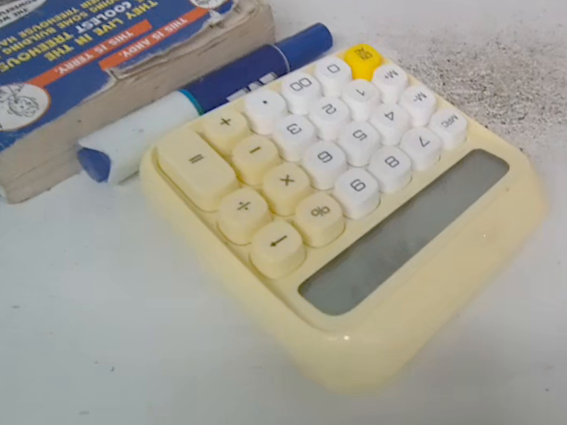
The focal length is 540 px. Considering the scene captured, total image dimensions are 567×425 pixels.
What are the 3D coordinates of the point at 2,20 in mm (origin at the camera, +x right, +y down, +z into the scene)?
(-112, -77, 276)

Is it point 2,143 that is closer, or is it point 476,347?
point 476,347

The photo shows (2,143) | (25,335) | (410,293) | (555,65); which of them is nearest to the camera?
(410,293)

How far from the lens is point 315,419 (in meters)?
0.189

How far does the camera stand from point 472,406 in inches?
7.32

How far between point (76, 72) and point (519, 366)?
0.210 meters

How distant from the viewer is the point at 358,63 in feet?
0.865

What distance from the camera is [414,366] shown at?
0.647 feet

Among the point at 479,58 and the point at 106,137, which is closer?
the point at 106,137

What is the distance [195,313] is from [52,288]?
4.9 cm

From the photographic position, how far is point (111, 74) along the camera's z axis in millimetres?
253

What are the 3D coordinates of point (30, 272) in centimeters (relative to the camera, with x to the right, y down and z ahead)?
(-8.3, 1.9, 23.1)

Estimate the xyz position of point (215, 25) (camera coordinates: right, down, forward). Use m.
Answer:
(-0.028, -0.081, 0.269)

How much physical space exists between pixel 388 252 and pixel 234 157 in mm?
72

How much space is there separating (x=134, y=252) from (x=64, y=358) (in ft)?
0.135

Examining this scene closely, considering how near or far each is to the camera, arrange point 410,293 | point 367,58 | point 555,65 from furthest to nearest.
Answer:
point 555,65 > point 367,58 > point 410,293

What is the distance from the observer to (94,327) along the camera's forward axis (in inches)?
8.47

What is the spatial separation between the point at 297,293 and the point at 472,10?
0.244 m

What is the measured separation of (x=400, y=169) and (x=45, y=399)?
138mm

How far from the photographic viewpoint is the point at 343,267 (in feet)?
0.654

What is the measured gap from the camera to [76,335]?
214 mm

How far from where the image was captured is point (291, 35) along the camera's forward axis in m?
0.289
